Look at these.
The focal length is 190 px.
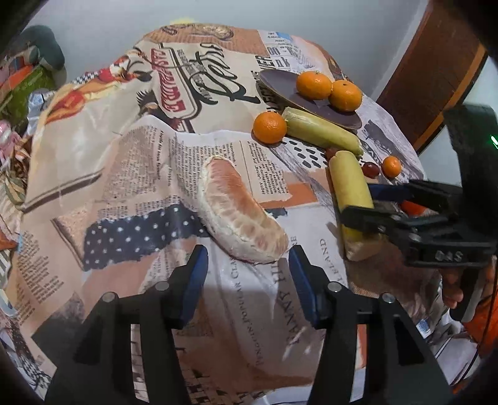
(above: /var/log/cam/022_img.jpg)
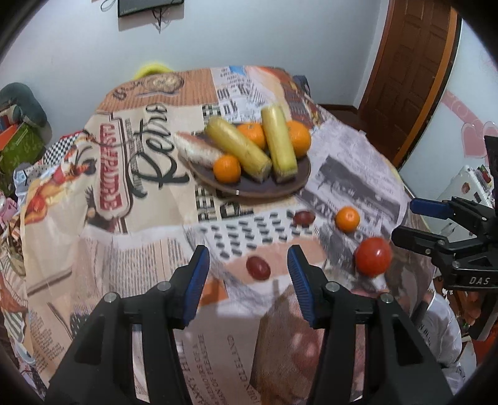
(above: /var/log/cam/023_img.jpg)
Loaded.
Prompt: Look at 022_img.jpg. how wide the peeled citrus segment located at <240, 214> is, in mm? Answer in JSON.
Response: {"answer_mm": 38}

